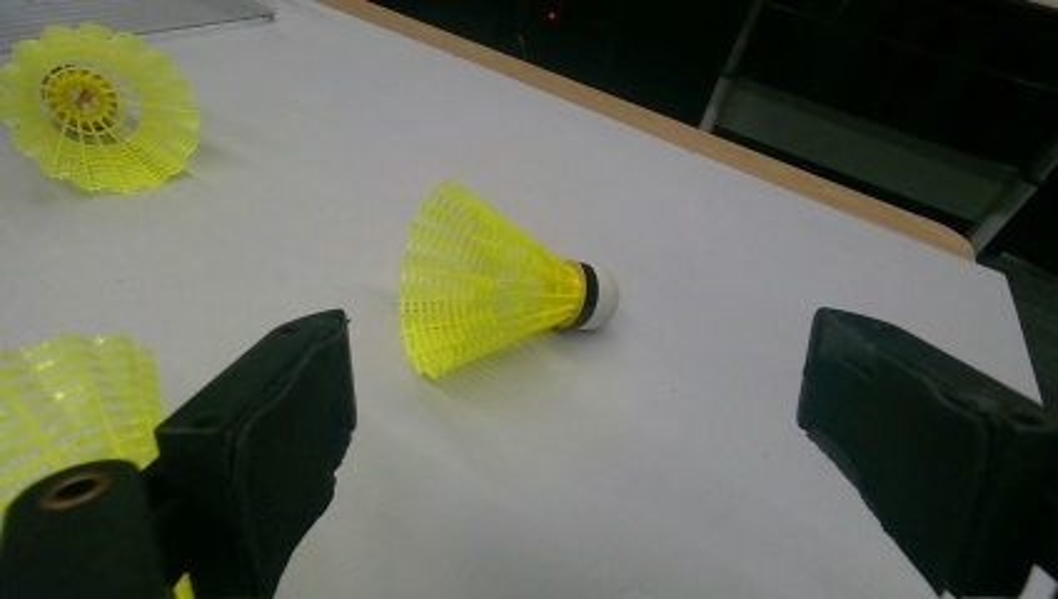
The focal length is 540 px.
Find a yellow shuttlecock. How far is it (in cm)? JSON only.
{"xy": [457, 290], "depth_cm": 21.1}
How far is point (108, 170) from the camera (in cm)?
23.7
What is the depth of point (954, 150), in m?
1.412
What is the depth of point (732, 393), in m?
0.212
